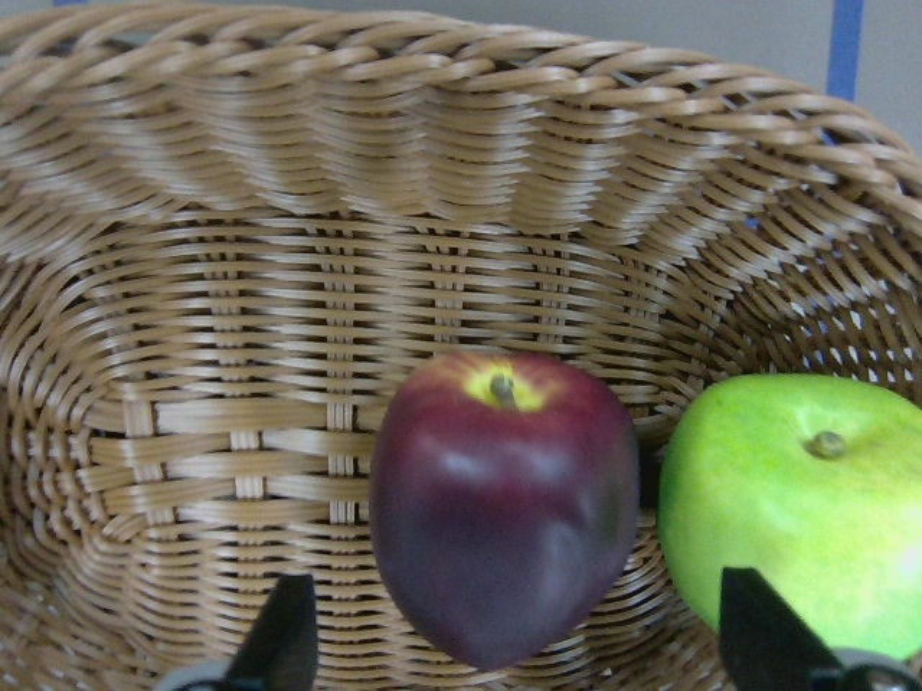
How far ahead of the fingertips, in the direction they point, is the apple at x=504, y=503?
0.6 cm

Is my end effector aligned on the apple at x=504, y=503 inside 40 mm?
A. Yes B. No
A

